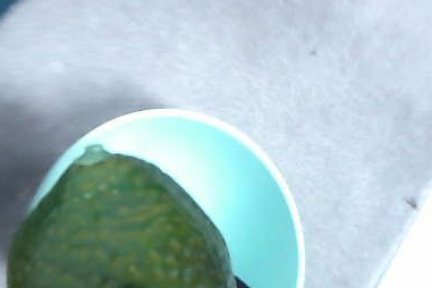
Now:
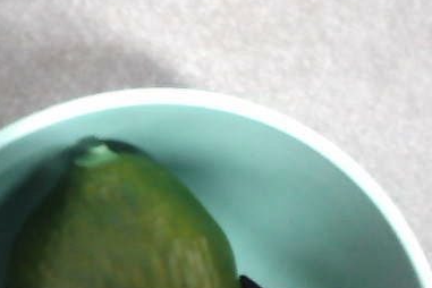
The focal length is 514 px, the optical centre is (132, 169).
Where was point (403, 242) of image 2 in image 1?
[284, 191]
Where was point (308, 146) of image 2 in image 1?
[243, 144]
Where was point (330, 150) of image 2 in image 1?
[252, 146]
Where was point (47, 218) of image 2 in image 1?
on the gripper
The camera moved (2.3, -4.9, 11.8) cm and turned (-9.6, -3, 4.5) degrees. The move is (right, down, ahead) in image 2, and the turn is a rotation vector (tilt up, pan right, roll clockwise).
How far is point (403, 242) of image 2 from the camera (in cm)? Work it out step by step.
In image 1: (284, 191)
Lens distortion: small
Without the rotation = (284, 191) rotated by (9.6, 3, -4.5) degrees = (313, 91)
Parallax in y = 91 - 242 = -151 px
Pixels from centre = 91 - 169 = -78 px
Depth = (focal length · move down - pixels from centre · move ahead) / parallax = (514 · (-4.9) - (-78) · 11.8) / (-151) = (-2518.6 - (-920.4)) / (-151) = -1598.2 / (-151) = 10.6 cm
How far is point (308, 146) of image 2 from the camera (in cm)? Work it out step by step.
In image 1: (243, 144)
Lens distortion: small
Without the rotation = (243, 144) rotated by (9.6, 3, -4.5) degrees = (269, 45)
Parallax in y = 45 - 146 = -101 px
Pixels from centre = 45 - 169 = -124 px
Depth = (focal length · move down - pixels from centre · move ahead) / parallax = (514 · (-4.9) - (-124) · 11.8) / (-101) = (-2518.6 - (-1463.2)) / (-101) = -1055.4 / (-101) = 10.4 cm
